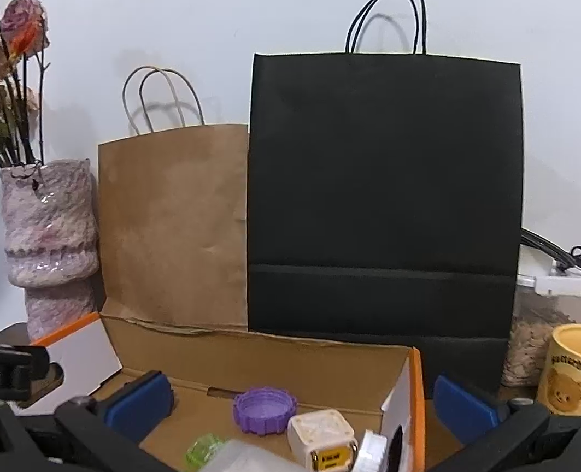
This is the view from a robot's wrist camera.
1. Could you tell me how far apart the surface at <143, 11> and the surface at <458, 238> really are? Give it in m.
0.493
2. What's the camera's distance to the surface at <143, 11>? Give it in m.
0.476
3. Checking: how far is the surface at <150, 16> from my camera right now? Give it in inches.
18.7
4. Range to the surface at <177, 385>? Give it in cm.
38.6
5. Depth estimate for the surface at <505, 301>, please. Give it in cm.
33.9
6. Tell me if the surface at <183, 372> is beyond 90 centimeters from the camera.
No
